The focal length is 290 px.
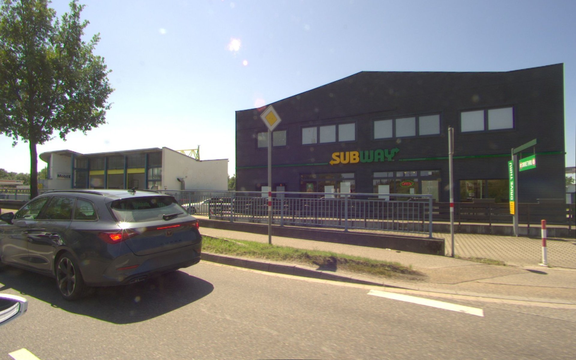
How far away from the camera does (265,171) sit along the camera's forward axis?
1978 centimetres

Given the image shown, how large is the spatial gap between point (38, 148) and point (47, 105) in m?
2.00

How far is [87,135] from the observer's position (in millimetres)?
13606

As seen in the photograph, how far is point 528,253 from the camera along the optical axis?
8603 millimetres

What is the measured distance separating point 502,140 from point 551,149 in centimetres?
191

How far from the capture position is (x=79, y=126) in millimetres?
12835

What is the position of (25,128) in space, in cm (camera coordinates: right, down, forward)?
(-1064, -221, 1193)

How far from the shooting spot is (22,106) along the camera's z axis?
1165cm

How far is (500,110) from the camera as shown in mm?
14516

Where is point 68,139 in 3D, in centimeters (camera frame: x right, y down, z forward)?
(-1032, -206, 1383)

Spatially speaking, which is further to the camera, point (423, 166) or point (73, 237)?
point (423, 166)

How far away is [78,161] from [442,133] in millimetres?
38778

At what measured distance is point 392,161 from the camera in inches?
646

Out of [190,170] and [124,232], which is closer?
[124,232]

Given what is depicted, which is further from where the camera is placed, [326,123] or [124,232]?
[326,123]

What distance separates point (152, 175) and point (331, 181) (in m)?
20.1

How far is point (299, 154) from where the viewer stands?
18.8 meters

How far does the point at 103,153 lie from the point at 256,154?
71.8ft

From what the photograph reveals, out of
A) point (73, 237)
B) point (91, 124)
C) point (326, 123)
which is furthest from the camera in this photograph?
point (326, 123)

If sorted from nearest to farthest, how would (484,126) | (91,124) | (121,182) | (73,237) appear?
(73,237)
(91,124)
(484,126)
(121,182)

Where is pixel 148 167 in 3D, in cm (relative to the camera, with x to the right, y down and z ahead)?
(-1459, -178, 3065)

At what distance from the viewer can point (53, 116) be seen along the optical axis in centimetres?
1207

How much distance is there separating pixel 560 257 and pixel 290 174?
1348 cm
